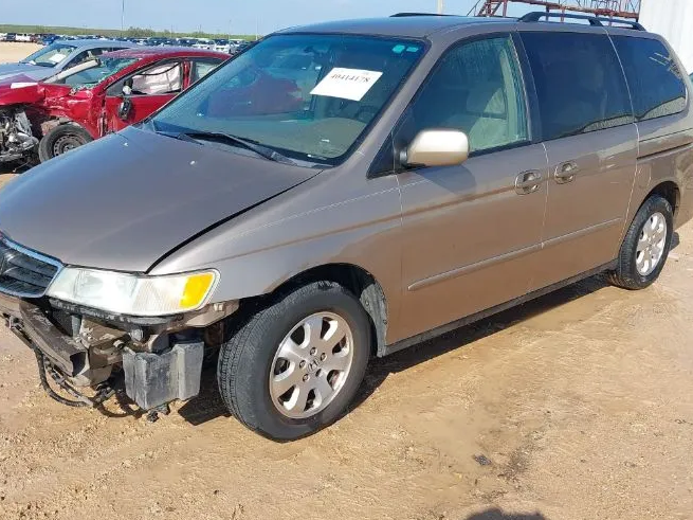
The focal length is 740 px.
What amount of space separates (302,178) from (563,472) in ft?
5.76

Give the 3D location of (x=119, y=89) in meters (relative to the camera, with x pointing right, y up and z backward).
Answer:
(-2.74, 2.05, -8.78)

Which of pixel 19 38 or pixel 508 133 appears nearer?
pixel 508 133

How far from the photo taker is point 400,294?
361 cm

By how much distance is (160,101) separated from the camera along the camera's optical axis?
875cm

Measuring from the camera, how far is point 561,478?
3.30m

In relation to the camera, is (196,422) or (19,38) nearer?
(196,422)

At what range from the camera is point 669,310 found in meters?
5.38

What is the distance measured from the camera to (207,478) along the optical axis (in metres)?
3.17

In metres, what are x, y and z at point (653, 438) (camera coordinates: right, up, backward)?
(1.50, -0.87, -3.65)

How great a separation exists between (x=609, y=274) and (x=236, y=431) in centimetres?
329

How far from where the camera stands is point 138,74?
900 centimetres

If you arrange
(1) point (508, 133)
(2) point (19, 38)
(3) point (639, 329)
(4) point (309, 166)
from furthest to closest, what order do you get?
(2) point (19, 38), (3) point (639, 329), (1) point (508, 133), (4) point (309, 166)

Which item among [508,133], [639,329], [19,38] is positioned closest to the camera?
[508,133]

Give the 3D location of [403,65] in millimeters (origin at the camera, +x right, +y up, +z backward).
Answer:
(292, 996, -3744)

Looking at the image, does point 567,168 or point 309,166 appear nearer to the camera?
point 309,166

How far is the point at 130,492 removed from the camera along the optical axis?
3063 mm

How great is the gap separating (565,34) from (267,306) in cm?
280

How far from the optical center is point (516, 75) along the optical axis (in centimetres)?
418

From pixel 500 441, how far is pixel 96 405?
6.32 feet

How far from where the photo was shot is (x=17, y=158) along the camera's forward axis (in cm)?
902

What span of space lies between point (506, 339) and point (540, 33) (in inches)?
74.8

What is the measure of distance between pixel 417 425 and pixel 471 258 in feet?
2.98
